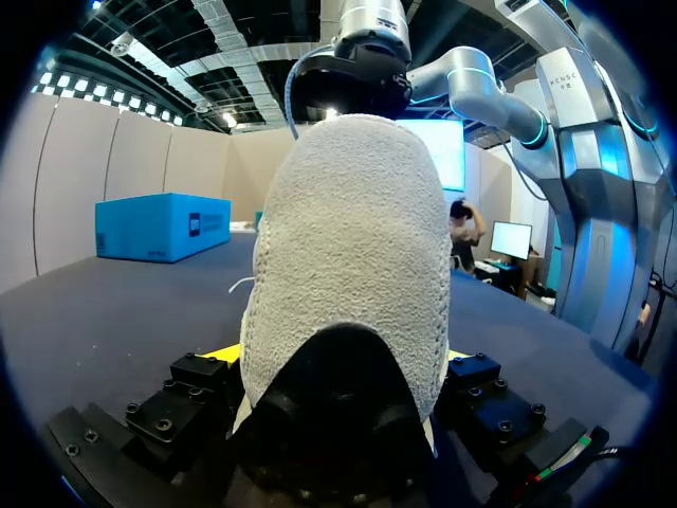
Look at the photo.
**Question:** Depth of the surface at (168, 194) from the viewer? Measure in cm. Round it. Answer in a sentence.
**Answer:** Its depth is about 33 centimeters.

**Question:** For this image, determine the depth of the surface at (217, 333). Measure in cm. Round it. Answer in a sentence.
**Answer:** Its depth is about 16 centimeters.

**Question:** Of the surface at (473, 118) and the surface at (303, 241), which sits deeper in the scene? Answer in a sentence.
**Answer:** The surface at (473, 118) lies farther out.

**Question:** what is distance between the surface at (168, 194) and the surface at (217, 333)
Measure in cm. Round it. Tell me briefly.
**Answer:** Estimated: 34 centimeters.

